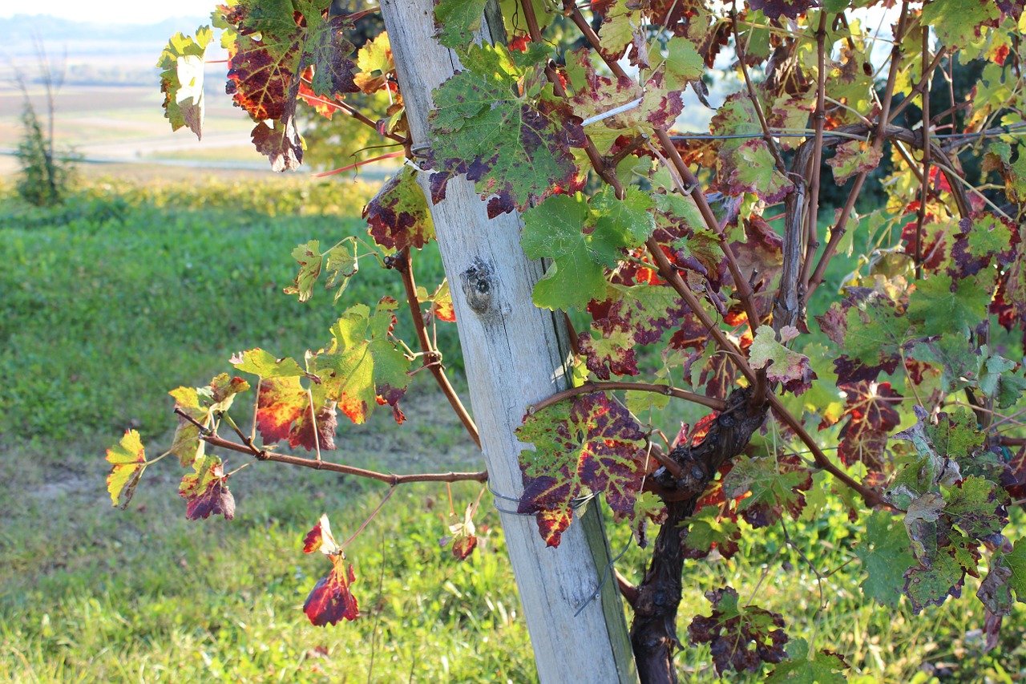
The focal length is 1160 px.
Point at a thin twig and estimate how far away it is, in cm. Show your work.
Location: (325, 463)
Opposite edges: (175, 410), (486, 479)
Size in pixels = sqrt((486 - 175)^2 + (479 - 410)^2) = 319 px
True size ≈ 34.3 cm
Depth = focal length * true size / size in pixels = 1160 * 34.3 / 319 = 124.7 cm
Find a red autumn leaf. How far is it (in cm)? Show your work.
Location: (579, 460)
Opposite edges: (531, 512), (626, 410)
Size in pixels = sqrt((626 - 531)^2 + (512 - 410)^2) = 139 px
True size ≈ 13.5 cm
Depth = focal length * true size / size in pixels = 1160 * 13.5 / 139 = 112.7 cm
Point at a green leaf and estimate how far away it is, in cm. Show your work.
Location: (504, 131)
Opposite edges: (450, 78), (561, 187)
Size in pixels = sqrt((561 - 450)^2 + (187 - 78)^2) = 156 px
True size ≈ 12.8 cm
Depth = focal length * true size / size in pixels = 1160 * 12.8 / 156 = 95.2 cm
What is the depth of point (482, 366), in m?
1.188
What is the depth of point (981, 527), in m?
1.087
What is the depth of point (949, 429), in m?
1.162
